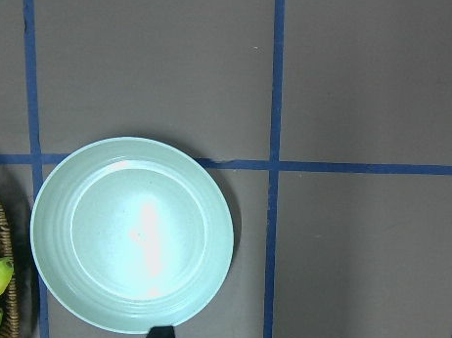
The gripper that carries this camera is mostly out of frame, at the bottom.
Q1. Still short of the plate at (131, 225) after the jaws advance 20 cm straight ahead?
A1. Yes.

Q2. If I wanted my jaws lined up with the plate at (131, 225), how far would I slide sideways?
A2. Left by 169 mm.

